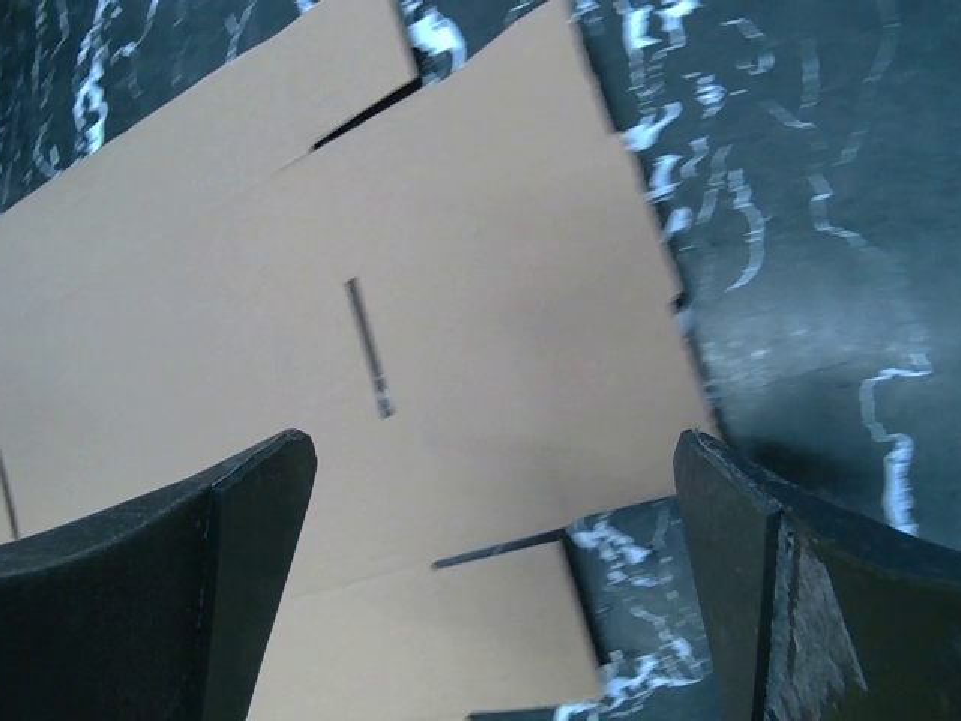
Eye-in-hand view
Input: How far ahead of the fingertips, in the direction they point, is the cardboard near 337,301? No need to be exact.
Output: 12 cm
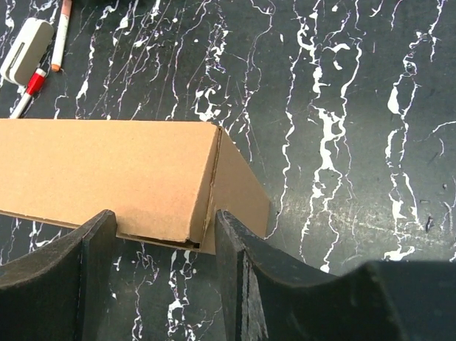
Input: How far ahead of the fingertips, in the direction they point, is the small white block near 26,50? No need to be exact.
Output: 37 cm
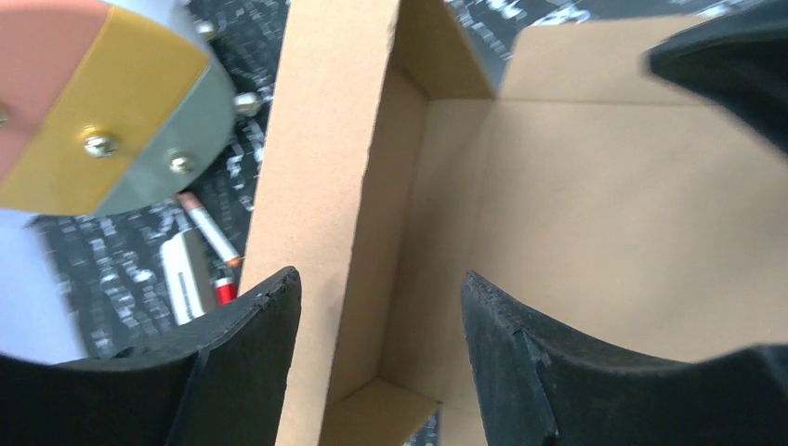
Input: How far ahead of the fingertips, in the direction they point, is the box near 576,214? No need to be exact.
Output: 11 cm
